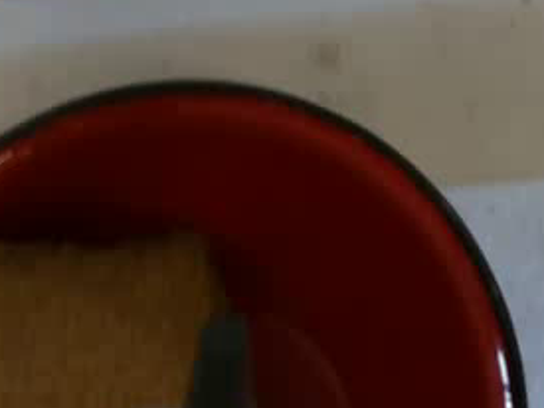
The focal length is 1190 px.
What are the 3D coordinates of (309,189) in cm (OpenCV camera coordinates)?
(0.9, -0.4, 29.6)

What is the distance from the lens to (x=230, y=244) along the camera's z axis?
1.030ft

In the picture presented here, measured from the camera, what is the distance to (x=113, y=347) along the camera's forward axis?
0.879 feet

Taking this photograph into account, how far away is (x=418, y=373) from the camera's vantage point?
11.79 inches

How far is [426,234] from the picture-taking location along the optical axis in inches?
11.23

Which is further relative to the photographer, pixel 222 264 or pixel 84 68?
pixel 84 68

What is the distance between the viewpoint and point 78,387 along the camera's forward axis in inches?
10.25

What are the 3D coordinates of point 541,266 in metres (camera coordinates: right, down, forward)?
(0.076, 0.017, 0.337)

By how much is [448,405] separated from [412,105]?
0.326 feet

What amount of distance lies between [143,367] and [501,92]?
0.148 m

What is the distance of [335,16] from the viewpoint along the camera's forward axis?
0.367 m

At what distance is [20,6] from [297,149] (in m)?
0.133

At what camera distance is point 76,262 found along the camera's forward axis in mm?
287

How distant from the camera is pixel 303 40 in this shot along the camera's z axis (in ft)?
1.200

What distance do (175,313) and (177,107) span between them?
0.169 ft

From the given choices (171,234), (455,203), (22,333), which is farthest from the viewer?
(455,203)

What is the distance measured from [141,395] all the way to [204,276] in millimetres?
37

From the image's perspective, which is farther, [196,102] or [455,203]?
[455,203]

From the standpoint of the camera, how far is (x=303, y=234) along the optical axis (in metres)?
0.305

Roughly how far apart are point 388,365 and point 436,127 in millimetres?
81

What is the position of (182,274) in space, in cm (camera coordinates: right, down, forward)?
(-2.1, 1.7, 28.5)

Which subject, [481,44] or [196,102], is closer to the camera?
[196,102]

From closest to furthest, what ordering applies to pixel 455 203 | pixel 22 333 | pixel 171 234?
1. pixel 22 333
2. pixel 171 234
3. pixel 455 203
